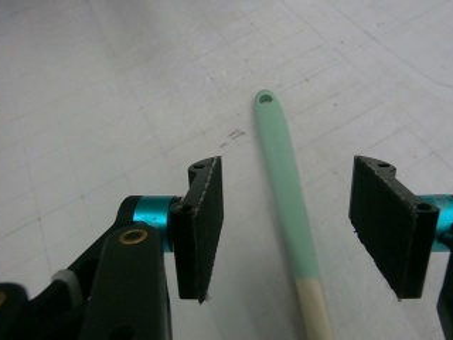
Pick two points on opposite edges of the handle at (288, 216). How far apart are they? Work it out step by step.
Actual size ≈ 1.3 cm
Opposite edges: (278, 219), (305, 212)
Apparent size = √((305 − 278)² + (219 − 212)²) = 28 px
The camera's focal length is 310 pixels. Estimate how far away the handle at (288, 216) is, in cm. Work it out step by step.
Depth = focal length × actual size ÷ apparent size = 310 × 1.3 ÷ 28 = 14.4 cm
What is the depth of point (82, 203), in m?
0.160
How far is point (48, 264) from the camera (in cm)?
14.6
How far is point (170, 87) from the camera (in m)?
0.194
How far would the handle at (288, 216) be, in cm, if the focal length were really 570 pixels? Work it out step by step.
Depth = focal length × actual size ÷ apparent size = 570 × 1.3 ÷ 28 = 26.5 cm
